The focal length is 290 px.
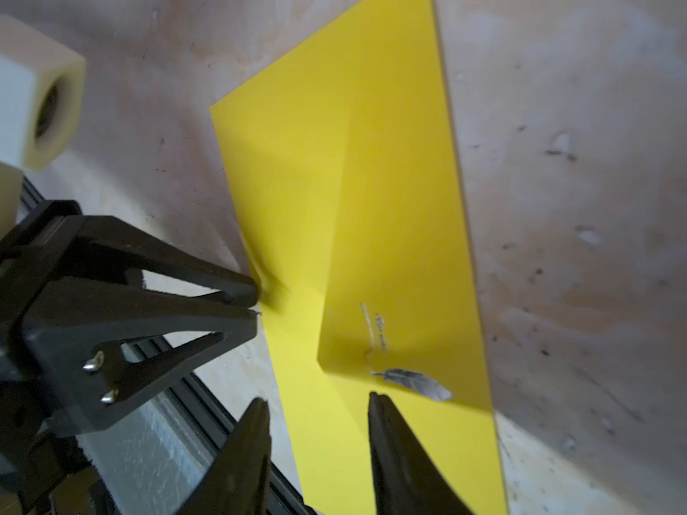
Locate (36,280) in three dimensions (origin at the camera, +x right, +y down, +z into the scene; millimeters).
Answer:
(-112, 8, 96)

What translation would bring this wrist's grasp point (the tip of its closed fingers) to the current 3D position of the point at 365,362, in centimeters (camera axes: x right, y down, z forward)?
(1.7, -0.5, 3.3)

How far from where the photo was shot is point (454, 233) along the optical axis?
0.097 m

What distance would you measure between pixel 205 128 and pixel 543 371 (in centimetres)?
17.3

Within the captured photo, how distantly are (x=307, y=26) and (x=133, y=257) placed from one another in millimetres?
118

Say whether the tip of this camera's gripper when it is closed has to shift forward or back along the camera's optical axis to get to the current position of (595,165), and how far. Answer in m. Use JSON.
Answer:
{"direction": "back", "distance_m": 0.020}

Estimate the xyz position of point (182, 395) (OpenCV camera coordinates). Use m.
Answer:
(-0.142, 0.113, 0.246)

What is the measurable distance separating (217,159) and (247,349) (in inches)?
4.21

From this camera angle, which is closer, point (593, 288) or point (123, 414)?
point (593, 288)

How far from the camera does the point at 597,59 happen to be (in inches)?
2.81

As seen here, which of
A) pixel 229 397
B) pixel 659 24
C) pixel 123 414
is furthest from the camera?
pixel 229 397

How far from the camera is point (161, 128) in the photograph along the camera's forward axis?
0.546ft

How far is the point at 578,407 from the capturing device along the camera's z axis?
0.094m

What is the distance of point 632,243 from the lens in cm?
7.8

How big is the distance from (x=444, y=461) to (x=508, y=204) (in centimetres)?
9.6

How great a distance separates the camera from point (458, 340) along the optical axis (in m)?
0.106

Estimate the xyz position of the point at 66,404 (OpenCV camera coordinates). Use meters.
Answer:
(-0.108, 0.054, 0.105)

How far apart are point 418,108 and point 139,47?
175mm

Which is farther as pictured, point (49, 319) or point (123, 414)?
point (123, 414)

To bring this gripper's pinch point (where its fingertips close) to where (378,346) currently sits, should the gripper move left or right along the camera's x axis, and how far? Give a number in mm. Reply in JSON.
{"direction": "right", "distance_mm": 22}

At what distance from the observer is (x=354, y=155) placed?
10.6 centimetres

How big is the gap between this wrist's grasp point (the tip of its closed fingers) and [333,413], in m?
0.059

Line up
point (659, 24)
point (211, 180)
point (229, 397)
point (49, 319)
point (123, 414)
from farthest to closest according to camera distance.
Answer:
point (229, 397) > point (211, 180) > point (123, 414) > point (49, 319) > point (659, 24)

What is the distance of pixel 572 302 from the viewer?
0.287 ft

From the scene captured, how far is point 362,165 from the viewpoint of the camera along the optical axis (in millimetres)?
106

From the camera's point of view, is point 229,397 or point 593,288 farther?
point 229,397

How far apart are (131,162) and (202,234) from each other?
3.49 inches
